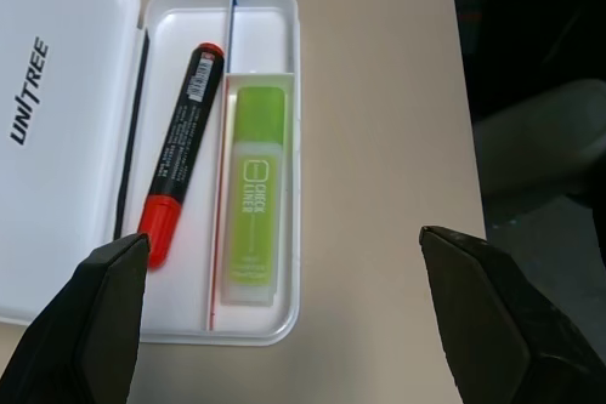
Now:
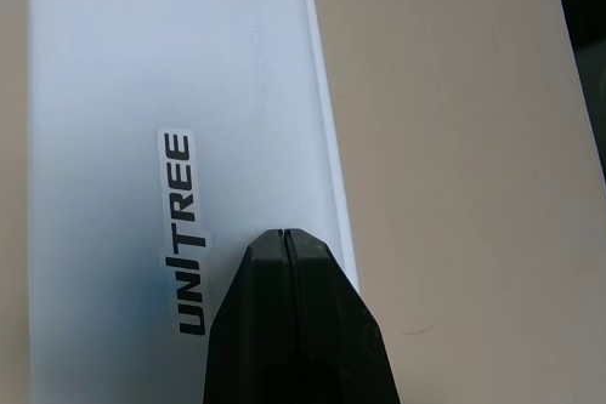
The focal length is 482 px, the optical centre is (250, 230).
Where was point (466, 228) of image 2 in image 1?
[374, 150]
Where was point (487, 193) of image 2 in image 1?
[389, 133]
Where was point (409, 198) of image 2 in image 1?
[342, 131]
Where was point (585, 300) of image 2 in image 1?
[443, 194]
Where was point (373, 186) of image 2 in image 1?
[321, 123]
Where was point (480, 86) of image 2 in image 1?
[392, 77]
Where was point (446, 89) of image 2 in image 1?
[371, 77]
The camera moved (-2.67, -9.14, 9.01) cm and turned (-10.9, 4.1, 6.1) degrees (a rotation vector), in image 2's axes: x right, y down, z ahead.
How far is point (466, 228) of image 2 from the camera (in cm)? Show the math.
Match in image 1: (374, 150)
Lens distortion: small
Corrected for the turn = (374, 150) rotated by (10.9, -4.1, -6.1) degrees = (329, 42)
Parallax in y = 42 - 228 = -186 px
Pixels from centre = 42 - 230 = -188 px
Depth = (focal length * move down - pixels from centre * move ahead) / parallax = (482 * (-9.14) - (-188) * 9.01) / (-186) = (-4405.48 - (-1693.88)) / (-186) = -2711.6 / (-186) = 14.6 cm
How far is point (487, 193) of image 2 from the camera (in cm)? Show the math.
Match in image 1: (389, 133)
Lens distortion: small
Corrected for the turn = (389, 133) rotated by (10.9, -4.1, -6.1) degrees = (343, 22)
Parallax in y = 22 - 193 = -171 px
Pixels from centre = 22 - 230 = -208 px
Depth = (focal length * move down - pixels from centre * move ahead) / parallax = (482 * (-9.14) - (-208) * 9.01) / (-171) = (-4405.48 - (-1874.08)) / (-171) = -2531.4 / (-171) = 14.8 cm
